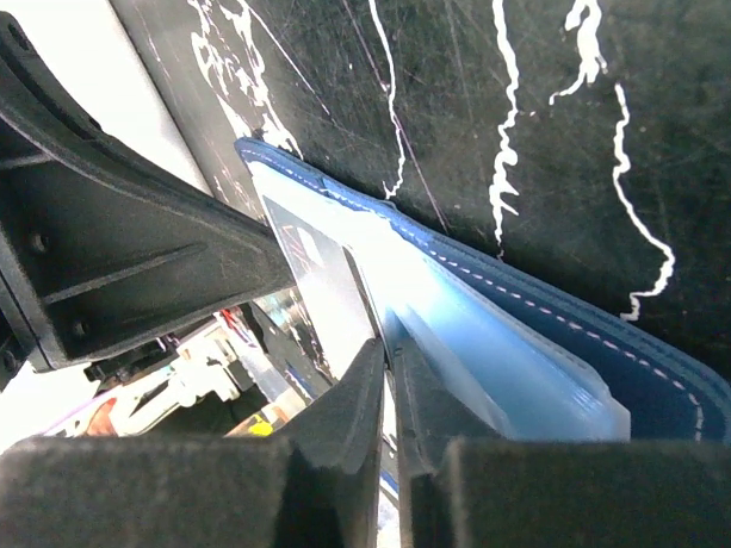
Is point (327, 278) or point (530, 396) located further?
point (327, 278)

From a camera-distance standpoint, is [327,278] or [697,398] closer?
[697,398]

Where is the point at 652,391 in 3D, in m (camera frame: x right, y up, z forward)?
(0.044, -0.018, 0.077)

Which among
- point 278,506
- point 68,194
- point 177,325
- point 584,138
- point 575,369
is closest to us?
point 278,506

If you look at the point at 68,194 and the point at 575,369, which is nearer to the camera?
the point at 575,369

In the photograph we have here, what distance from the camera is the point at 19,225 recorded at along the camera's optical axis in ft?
0.492

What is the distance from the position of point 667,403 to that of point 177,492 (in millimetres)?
73

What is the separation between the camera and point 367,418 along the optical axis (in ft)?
0.287

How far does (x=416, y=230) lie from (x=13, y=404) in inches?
16.95

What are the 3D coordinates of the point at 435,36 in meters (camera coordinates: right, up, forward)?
(0.010, 0.035, 0.075)

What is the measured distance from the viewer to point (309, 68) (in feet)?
0.369

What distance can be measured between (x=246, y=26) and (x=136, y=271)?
83 millimetres

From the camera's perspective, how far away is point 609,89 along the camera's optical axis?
0.056 meters

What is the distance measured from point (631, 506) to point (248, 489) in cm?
2.4

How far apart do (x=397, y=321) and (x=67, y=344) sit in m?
0.102

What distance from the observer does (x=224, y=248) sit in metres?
0.177

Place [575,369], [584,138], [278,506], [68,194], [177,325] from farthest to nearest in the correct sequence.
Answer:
[177,325] > [68,194] > [575,369] > [584,138] > [278,506]

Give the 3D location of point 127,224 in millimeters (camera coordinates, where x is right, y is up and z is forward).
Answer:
(-74, 15, 165)

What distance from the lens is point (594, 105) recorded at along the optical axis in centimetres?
5.9

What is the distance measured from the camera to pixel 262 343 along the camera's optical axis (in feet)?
1.715

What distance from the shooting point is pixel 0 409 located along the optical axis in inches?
16.08

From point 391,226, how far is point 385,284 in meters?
0.019

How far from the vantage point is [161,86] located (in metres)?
0.240
